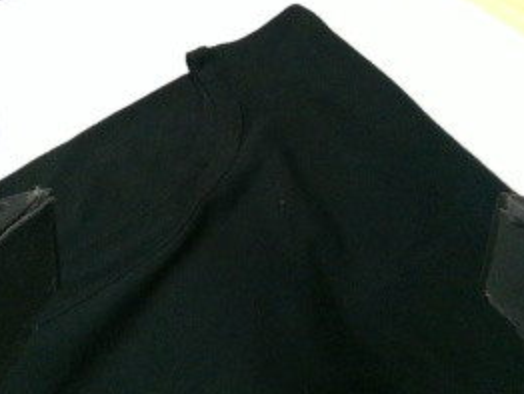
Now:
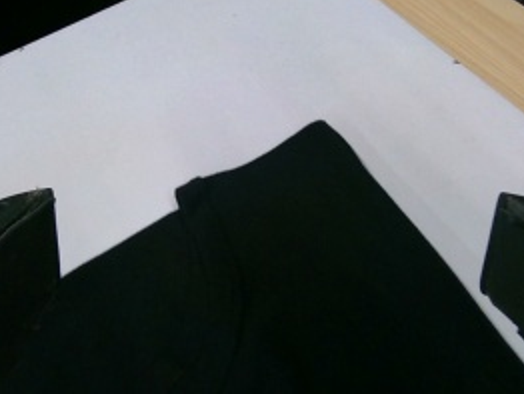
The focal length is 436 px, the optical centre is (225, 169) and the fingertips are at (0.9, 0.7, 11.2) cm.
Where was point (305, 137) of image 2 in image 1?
[287, 17]
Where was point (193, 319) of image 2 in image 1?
[203, 137]
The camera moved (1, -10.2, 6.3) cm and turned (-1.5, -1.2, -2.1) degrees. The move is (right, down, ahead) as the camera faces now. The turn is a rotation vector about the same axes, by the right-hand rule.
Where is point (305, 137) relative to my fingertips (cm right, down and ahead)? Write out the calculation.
Same point in image 1: (287, 17)
Lens distortion: small
Without the rotation = (287, 17) rotated by (1.5, 1.2, 2.1) degrees = (303, 6)
Disparity in y = 6 - 137 = -131 px
Pixels from centre = 6 - 169 = -163 px
Depth = (focal length * move down - pixels from centre * move ahead) / disparity = (436 * (-10.2) - (-163) * 6.3) / (-131) = (-4447.2 - (-1026.9)) / (-131) = -3420.3 / (-131) = 26.1 cm
Right of the camera = (x - centre x) * depth / focal length = (305 - 225) * 26.1 / 436 = 4.8 cm
Down from the camera = (y - centre y) * depth / focal length = (137 - 169) * 26.1 / 436 = -1.9 cm
Offset = (right, down, depth) - fingertips = (4.8, -1.9, 26.1) - (0.9, 0.7, 11.2) = (3.9, -2.6, 14.9) cm
Would the fingertips close on that exact spot? no
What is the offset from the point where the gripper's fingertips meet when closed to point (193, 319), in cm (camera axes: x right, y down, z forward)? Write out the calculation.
Same point in image 1: (203, 137)
Lens distortion: small
Without the rotation = (203, 137) rotated by (1.5, 1.2, 2.1) degrees = (214, 125)
Disparity in y = 125 - 319 = -194 px
Pixels from centre = 125 - 169 = -44 px
Depth = (focal length * move down - pixels from centre * move ahead) / disparity = (436 * (-10.2) - (-44) * 6.3) / (-194) = (-4447.2 - (-277.2)) / (-194) = -4170 / (-194) = 21.5 cm
Right of the camera = (x - centre x) * depth / focal length = (193 - 225) * 21.5 / 436 = -1.6 cm
Down from the camera = (y - centre y) * depth / focal length = (319 - 169) * 21.5 / 436 = 7.4 cm
Offset = (right, down, depth) - fingertips = (-1.6, 7.4, 21.5) - (0.9, 0.7, 11.2) = (-2.5, 6.7, 10.3) cm
Would the fingertips close on that exact spot? no
